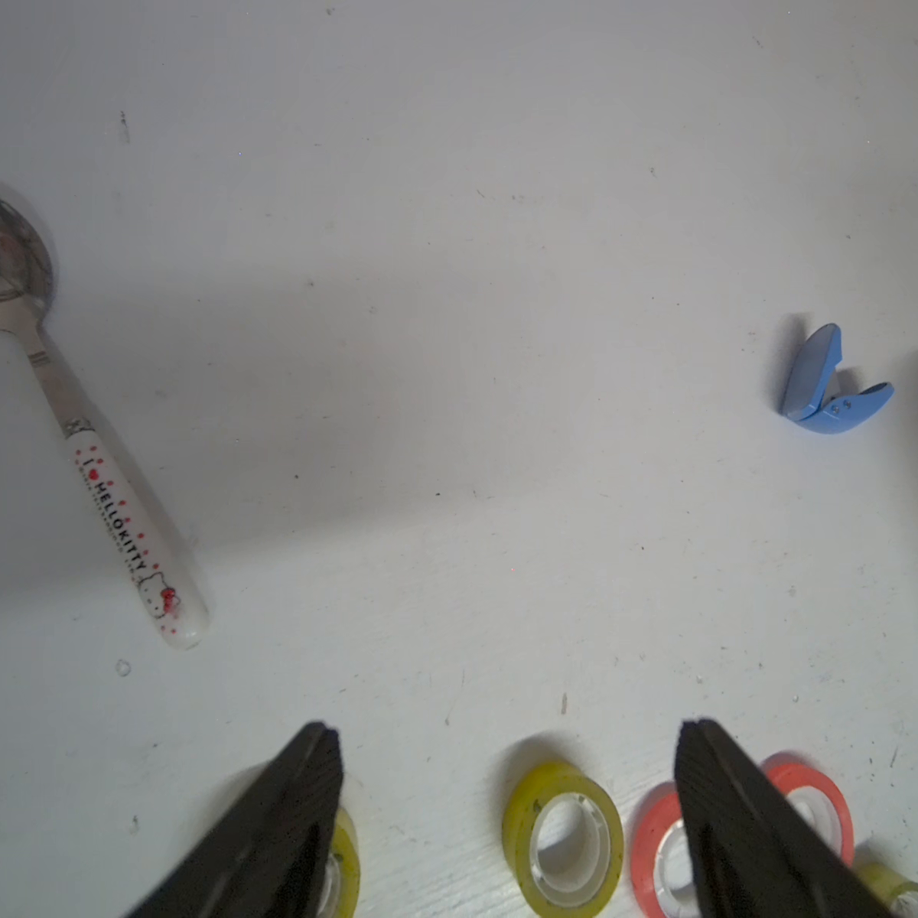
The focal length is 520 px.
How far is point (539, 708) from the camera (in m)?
0.223
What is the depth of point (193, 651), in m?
0.190
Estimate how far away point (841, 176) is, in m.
0.358
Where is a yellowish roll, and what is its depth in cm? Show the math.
Position in the image: (569, 874)
Edge pixels: (502, 839), (623, 839)
Size in the image = 623 - 502 = 121 px
Actual size ~ 4.8 cm
Depth = focal length * actual size / size in the image = 520 * 4.8 / 121 = 20.6 cm
